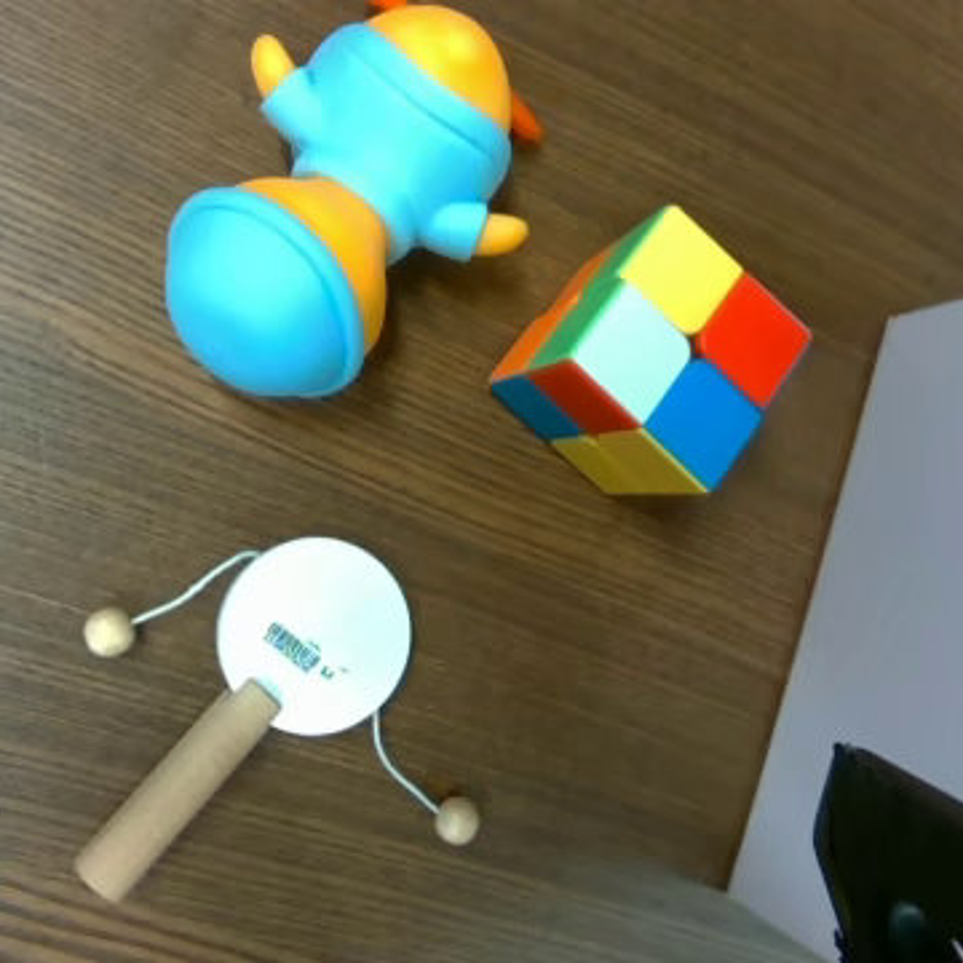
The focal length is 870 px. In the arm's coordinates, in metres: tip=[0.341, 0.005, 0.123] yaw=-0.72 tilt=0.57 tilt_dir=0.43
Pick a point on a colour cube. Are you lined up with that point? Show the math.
Colour cube: pixel (640, 375)
Spot straight below the gripper: (274, 647)
Offset right in the picture ≈ 0.079 m
Offset up in the picture ≈ 0.066 m
Picture right, in the arm's axes = (cos(yaw), sin(yaw)) = (cos(-0.72), sin(-0.72)) = (0.752, -0.659)
Picture up, in the arm's axes = (-sin(yaw), cos(yaw)) = (0.659, 0.752)
Move = offset right × picture right + offset up × picture up = 0.079 × (0.752, -0.659) + 0.066 × (0.659, 0.752) = (0.103, -0.002) m
Goal = tip + move = (0.341, 0.005) + (0.103, -0.002) = (0.444, 0.003) m
Distance to move = √(0.103² + (-0.002)²) = 0.103 m
Lined up (within 0.02 m)? 0.103 ≥ 0.02, so no
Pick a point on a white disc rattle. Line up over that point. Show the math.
White disc rattle: pixel (314, 624)
Spot straight below the gripper: (274, 647)
Offset right in the picture ≈ 0.011 m
Offset up in the picture ≈ 0.006 m
Picture right, in the arm's axes = (cos(yaw), sin(yaw)) = (cos(-0.72), sin(-0.72)) = (0.752, -0.659)
Picture up, in the arm's axes = (-sin(yaw), cos(yaw)) = (0.659, 0.752)
Move = offset right × picture right + offset up × picture up = 0.011 × (0.752, -0.659) + 0.006 × (0.659, 0.752) = (0.012, -0.003) m
Goal = tip + move = (0.341, 0.005) + (0.012, -0.003) = (0.353, 0.002) m
Distance to move = √(0.012² + (-0.003)²) = 0.012 m
Lined up before the move (within 0.02 m)? 0.012 < 0.02, so yes
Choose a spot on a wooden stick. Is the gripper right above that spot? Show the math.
Wooden stick: pixel (119, 857)
Spot straight below the gripper: (274, 647)
Offset right in the picture ≈ -0.035 m
Offset up in the picture ≈ -0.047 m
Picture right, in the arm's axes = (cos(yaw), sin(yaw)) = (cos(-0.72), sin(-0.72)) = (0.752, -0.659)
Picture up, in the arm's axes = (-sin(yaw), cos(yaw)) = (0.659, 0.752)
Move = offset right × picture right + offset up × picture up = -0.035 × (0.752, -0.659) + (-0.047) × (0.659, 0.752) = (-0.057, -0.012) m
Goal = tip + move = (0.341, 0.005) + (-0.057, -0.012) = (0.284, -0.007) m
Distance to move = √((-0.057)² + (-0.012)²) = 0.058 m
Lined up (within 0.02 m)? 0.058 ≥ 0.02, so no
